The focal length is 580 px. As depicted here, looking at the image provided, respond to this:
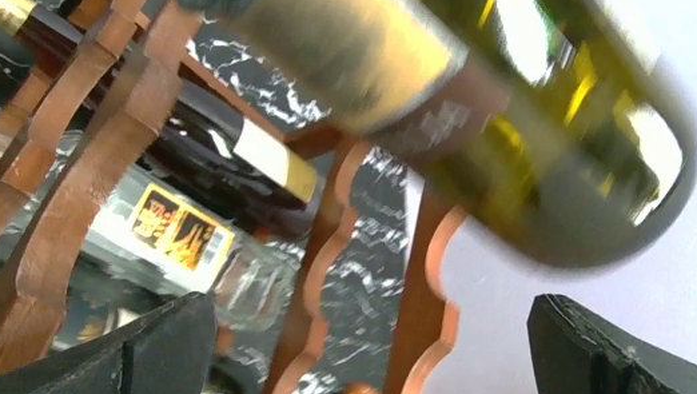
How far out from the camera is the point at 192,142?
467 millimetres

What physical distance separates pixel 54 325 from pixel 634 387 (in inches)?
6.45

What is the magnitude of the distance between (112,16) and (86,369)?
29.9cm

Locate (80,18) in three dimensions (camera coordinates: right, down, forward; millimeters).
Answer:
(-196, -131, 454)

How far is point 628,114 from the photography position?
0.150 metres

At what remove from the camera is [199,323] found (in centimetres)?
14.0

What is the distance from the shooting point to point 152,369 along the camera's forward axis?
0.374 ft

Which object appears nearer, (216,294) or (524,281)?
(216,294)

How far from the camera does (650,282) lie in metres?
0.580

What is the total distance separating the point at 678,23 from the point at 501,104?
623 millimetres

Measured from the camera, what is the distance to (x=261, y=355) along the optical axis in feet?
1.810

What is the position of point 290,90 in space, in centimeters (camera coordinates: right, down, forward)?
(-6.3, -11.8, 66.3)

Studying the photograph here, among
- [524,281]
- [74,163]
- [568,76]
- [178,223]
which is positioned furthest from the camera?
[524,281]

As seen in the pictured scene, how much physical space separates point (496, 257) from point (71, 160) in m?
0.574

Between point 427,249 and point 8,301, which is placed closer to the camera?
point 8,301

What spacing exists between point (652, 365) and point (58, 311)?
6.56 inches

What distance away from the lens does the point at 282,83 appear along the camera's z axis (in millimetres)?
655

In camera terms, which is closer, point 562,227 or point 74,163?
point 562,227

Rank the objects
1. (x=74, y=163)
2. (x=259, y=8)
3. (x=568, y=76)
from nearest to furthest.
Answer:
(x=259, y=8)
(x=568, y=76)
(x=74, y=163)

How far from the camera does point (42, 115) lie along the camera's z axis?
0.321m

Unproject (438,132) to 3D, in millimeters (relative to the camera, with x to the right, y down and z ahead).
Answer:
(22, -16, 142)

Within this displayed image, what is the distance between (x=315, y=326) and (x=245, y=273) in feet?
0.277

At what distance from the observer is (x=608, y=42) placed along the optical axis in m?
0.149
